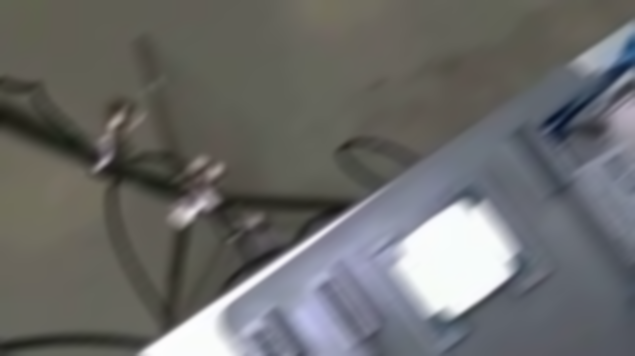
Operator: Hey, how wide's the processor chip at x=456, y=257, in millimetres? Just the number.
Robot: 50
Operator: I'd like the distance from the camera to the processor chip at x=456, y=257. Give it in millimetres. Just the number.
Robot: 356
